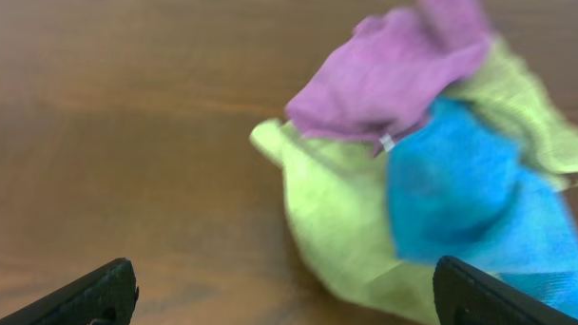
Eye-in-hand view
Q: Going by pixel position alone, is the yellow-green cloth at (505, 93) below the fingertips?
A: No.
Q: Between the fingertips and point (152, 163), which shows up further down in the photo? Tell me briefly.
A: In the photo, the fingertips appear further down.
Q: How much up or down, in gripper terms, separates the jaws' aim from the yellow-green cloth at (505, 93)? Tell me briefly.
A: Should be 0.027 metres up.
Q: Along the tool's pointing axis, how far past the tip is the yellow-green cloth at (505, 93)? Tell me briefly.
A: 0.160 metres.
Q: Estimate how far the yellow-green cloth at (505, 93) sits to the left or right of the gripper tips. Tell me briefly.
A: 0.167 metres to the right.
